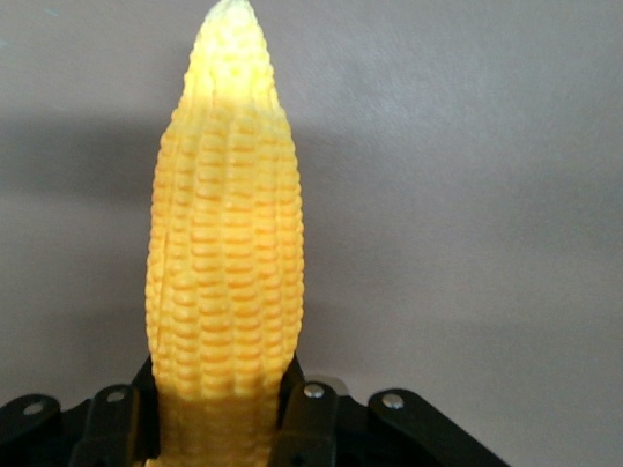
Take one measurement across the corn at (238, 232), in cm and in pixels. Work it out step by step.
Physical size ≈ 4.2 cm
Endpoints: (152, 230), (302, 234)
Apparent size = √((302 − 152)² + (234 − 230)²) = 150 px
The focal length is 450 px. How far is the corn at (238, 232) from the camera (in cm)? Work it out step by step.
Distance from the camera = focal length × physical size ÷ apparent size = 450 × 4.2 ÷ 150 = 12.6 cm
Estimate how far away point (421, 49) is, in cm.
16.7
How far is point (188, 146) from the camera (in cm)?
11.9
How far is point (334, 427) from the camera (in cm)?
9.9
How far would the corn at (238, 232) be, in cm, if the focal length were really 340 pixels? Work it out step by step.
Distance from the camera = focal length × physical size ÷ apparent size = 340 × 4.2 ÷ 150 = 9.5 cm
